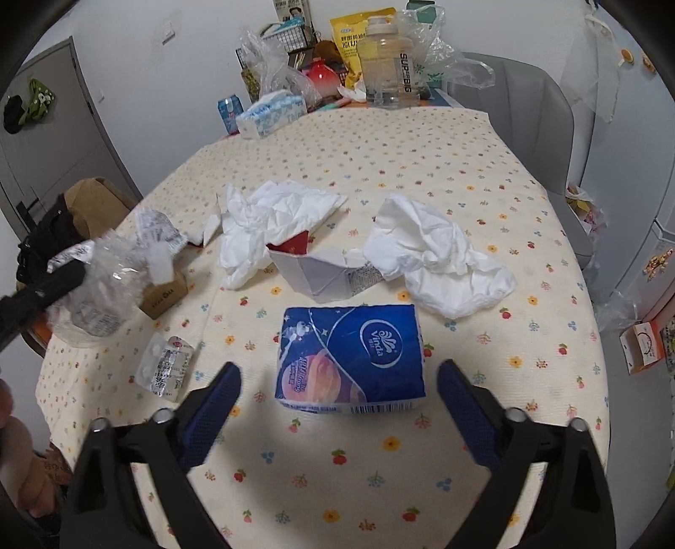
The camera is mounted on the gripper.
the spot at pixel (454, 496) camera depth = 8.3 cm
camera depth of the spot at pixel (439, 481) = 9.0 cm
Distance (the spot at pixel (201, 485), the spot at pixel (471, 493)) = 14.5 cm
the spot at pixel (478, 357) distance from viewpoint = 12.4 cm
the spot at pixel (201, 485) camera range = 10.3 cm
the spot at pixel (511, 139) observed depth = 63.9 cm
